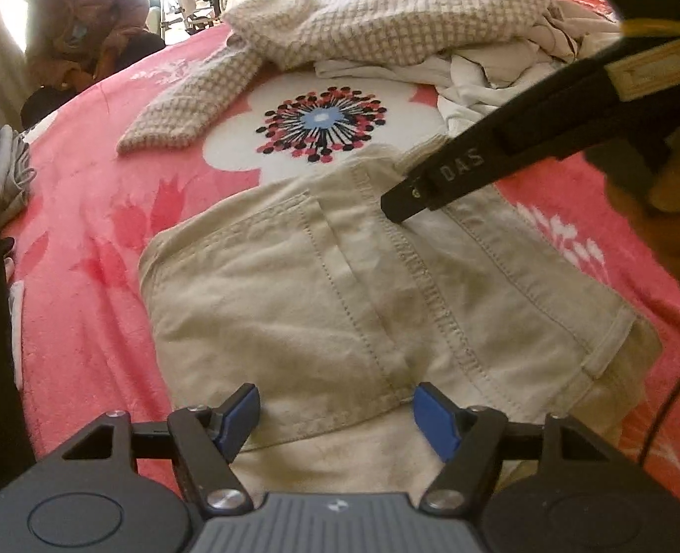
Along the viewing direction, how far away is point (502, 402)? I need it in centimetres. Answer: Approximately 14.3 centimeters.
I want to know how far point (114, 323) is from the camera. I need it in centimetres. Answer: Approximately 21.8 centimeters.
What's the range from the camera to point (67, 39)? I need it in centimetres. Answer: Approximately 86.7 centimeters.
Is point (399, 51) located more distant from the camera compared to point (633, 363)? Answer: Yep.
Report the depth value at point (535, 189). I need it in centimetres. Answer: Approximately 25.4 centimeters.
